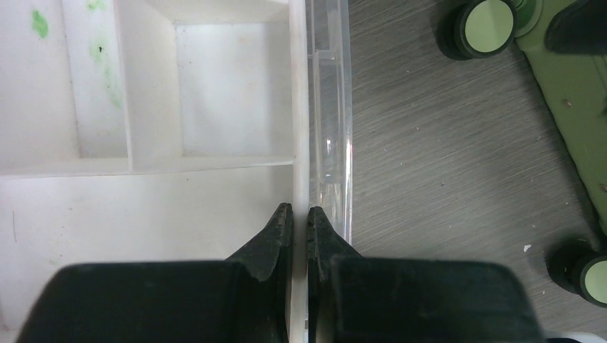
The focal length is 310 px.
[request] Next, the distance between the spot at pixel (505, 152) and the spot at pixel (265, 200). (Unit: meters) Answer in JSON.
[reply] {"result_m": 0.301}
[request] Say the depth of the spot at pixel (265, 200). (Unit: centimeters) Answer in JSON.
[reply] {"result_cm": 18.7}
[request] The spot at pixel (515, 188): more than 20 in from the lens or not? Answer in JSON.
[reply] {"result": false}
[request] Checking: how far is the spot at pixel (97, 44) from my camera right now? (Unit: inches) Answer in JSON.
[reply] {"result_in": 8.2}
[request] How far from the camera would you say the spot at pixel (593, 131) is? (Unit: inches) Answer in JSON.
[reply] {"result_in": 11.1}
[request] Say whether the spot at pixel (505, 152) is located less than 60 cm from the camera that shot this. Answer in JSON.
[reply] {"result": true}
